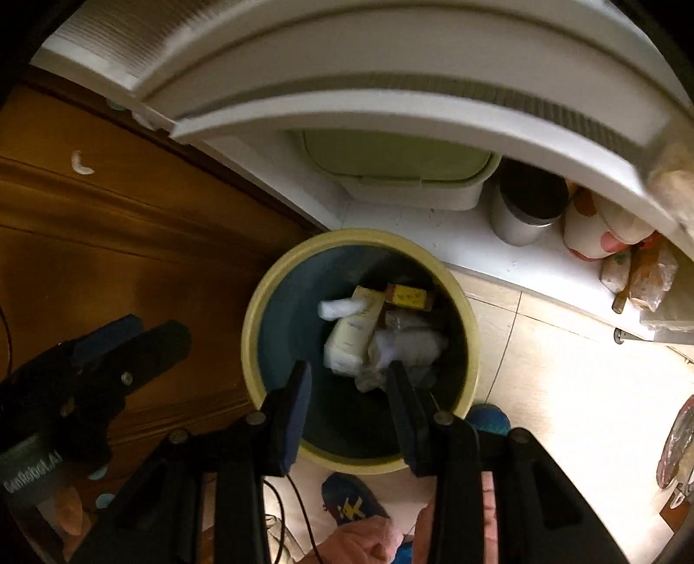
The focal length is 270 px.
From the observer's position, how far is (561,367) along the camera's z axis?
332 millimetres

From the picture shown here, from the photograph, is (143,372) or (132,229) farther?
(132,229)

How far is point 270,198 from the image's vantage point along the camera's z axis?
0.282 meters

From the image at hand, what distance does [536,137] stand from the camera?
4.9cm

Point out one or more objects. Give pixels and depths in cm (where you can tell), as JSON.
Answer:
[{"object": "metal cup", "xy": [525, 208], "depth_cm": 20.8}, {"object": "tiled floor", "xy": [564, 368], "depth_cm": 33.0}, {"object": "cream carton", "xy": [347, 338]}, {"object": "small white roll", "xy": [335, 308]}, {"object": "pale green lidded container", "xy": [399, 173]}, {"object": "brown wooden cabinet", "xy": [130, 242], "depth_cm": 15.6}]

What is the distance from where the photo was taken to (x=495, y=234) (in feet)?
0.950

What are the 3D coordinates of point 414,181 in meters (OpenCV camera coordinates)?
(0.056, -0.097, 0.207)

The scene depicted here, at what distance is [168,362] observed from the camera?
5.56 inches

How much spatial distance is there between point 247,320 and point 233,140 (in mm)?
167

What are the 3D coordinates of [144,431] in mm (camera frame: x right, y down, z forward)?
(-221, 146, 195)

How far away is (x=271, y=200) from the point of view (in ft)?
0.939

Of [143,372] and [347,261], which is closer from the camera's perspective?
[143,372]

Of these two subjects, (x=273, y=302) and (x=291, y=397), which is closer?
(x=291, y=397)

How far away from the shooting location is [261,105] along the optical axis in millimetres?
82

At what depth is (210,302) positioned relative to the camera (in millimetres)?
261

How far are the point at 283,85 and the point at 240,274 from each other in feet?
0.807

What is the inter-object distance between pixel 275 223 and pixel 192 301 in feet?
0.463

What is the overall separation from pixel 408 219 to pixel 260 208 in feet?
0.625
